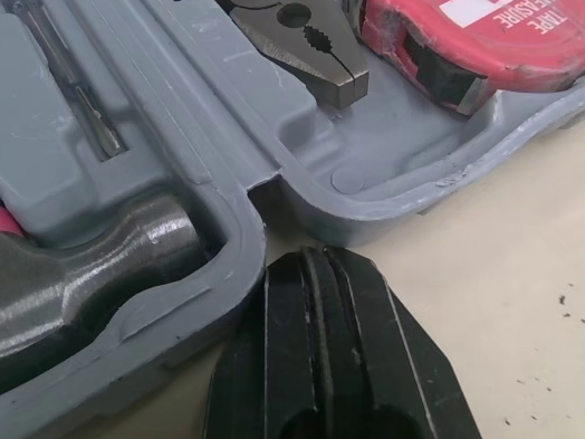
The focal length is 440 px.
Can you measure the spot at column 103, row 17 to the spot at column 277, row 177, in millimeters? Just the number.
67

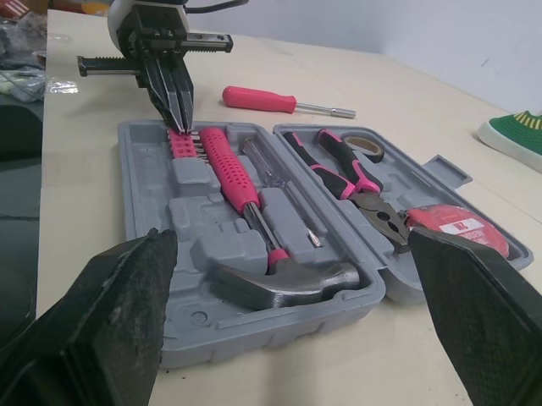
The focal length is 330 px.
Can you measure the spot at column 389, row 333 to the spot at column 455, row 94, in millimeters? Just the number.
681

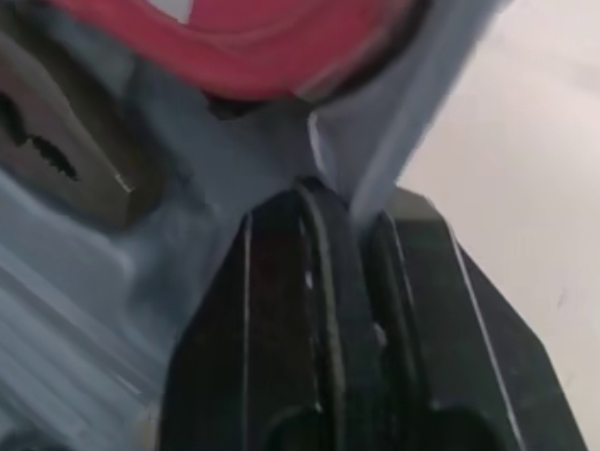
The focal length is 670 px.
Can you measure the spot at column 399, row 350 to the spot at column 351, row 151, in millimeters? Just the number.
24

